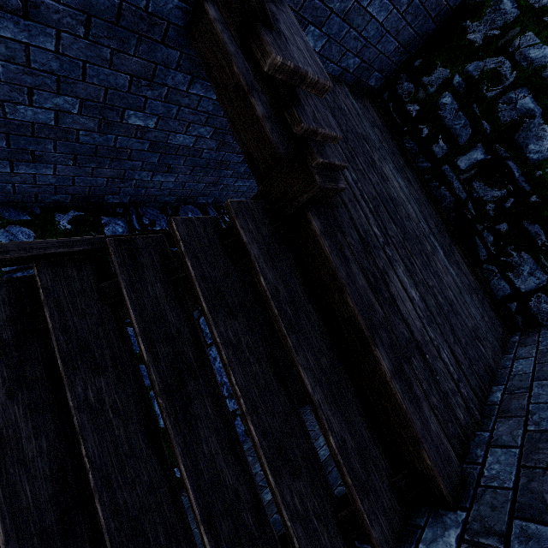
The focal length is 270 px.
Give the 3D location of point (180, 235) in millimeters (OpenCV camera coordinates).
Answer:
(-569, -231, 1663)

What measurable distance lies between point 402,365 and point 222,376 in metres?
3.06

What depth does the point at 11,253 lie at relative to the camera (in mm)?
1431

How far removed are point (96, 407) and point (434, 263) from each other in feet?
10.5

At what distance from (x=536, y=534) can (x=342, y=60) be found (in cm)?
448

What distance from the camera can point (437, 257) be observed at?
3.11 meters

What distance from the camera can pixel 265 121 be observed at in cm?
199

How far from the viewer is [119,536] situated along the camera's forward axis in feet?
4.18

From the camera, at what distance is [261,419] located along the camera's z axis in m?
1.49

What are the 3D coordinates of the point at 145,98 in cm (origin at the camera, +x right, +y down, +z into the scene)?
(-135, -184, 288)

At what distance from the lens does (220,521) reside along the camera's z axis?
1.37 m

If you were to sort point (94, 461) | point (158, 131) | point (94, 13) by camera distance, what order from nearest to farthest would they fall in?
point (94, 461), point (94, 13), point (158, 131)

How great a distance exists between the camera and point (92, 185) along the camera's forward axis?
3682 mm

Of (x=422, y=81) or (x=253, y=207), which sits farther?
(x=422, y=81)

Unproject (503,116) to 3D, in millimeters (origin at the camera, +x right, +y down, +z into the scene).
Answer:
(2791, -1918, 3326)

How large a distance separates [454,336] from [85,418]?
2829mm

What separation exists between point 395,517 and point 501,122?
426 centimetres

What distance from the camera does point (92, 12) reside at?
208 cm

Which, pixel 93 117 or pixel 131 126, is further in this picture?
pixel 131 126

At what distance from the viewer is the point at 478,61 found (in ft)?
11.2

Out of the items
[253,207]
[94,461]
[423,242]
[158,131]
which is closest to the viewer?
[94,461]

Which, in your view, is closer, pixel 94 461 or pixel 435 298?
pixel 94 461

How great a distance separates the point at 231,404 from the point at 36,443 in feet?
9.75
